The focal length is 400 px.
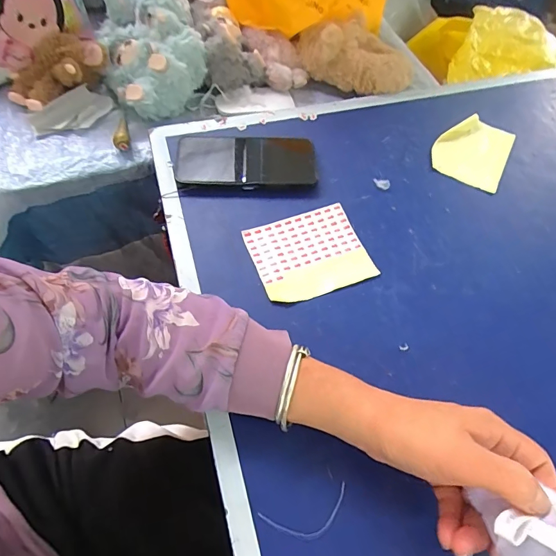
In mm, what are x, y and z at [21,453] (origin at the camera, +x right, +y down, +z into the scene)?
(-269, 184, 416)

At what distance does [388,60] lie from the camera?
54.7 cm

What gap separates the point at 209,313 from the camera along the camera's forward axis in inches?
12.72

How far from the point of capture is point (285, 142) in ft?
1.63

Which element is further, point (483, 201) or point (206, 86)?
point (206, 86)

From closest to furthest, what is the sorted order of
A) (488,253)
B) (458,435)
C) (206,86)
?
(458,435) → (488,253) → (206,86)

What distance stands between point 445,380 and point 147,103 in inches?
18.71

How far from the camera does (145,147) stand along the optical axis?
514 millimetres

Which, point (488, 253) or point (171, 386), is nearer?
point (171, 386)

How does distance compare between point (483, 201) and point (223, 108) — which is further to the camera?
point (223, 108)

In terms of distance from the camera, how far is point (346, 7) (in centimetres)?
60.0

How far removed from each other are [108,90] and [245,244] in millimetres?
318

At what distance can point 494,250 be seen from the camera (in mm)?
460

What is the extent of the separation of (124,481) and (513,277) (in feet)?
1.53

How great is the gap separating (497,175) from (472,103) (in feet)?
0.40

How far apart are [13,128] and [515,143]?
0.66 m

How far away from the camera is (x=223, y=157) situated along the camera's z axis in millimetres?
507

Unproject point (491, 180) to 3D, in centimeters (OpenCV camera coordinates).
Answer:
(27.1, -12.3, 50.6)

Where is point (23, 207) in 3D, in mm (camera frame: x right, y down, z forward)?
(-312, -86, 488)

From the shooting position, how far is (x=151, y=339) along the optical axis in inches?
12.21

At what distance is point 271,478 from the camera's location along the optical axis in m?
0.32

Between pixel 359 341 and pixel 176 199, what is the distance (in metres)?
0.25

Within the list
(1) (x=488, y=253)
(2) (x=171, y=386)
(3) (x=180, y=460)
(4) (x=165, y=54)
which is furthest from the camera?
(4) (x=165, y=54)
